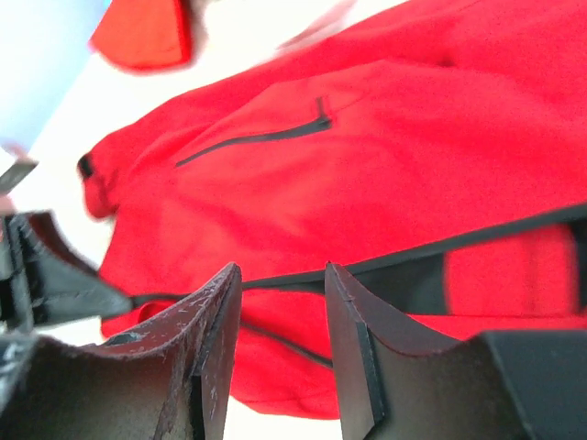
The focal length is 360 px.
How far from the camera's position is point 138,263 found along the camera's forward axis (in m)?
0.338

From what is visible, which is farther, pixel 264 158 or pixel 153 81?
pixel 153 81

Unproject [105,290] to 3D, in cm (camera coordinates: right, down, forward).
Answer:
(-16.5, 5.9, 31.3)

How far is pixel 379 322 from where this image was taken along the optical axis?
0.268 ft

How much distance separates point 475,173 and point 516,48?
0.093 m

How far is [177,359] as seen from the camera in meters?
0.070

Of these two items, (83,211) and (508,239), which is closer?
(508,239)

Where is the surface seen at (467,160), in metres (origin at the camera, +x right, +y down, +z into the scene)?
(0.124, -0.044, 0.254)

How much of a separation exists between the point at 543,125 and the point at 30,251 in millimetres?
395

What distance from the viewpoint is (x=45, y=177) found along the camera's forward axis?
1.838 feet

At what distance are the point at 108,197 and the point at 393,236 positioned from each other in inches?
14.25

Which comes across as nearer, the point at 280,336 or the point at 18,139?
the point at 280,336

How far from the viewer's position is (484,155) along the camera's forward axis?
24.9cm

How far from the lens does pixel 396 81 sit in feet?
0.961

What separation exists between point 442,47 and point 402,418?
285 mm

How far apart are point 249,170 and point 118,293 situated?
0.530 feet

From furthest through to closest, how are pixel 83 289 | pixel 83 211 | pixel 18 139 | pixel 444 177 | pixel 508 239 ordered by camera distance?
1. pixel 18 139
2. pixel 83 211
3. pixel 83 289
4. pixel 444 177
5. pixel 508 239

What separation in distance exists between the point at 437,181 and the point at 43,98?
70.8 centimetres

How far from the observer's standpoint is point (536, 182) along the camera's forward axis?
0.751ft

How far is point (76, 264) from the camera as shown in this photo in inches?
12.47

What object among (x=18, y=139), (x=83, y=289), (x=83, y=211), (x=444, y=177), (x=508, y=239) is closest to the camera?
(x=508, y=239)

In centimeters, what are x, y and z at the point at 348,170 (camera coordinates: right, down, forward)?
(4.5, -4.3, 29.4)

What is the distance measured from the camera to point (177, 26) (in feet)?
1.611
